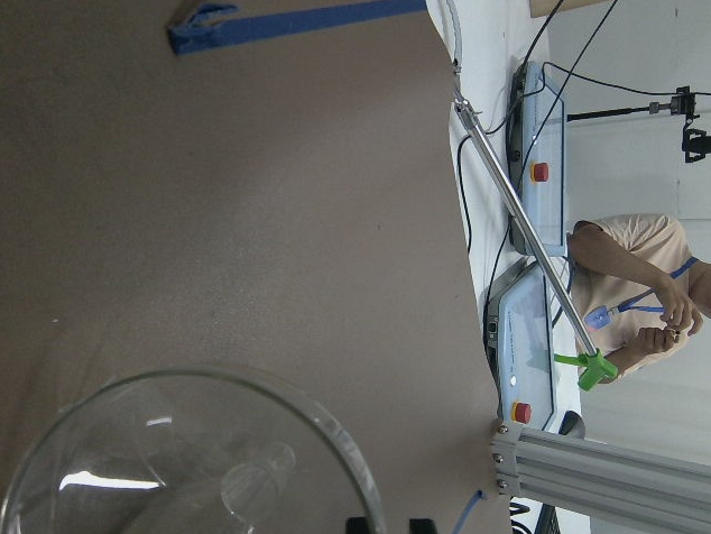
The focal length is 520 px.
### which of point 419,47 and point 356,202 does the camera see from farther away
Point 419,47, I'd say.

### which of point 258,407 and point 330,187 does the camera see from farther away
Point 330,187, I'd say.

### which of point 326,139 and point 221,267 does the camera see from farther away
Point 326,139, I'd say.

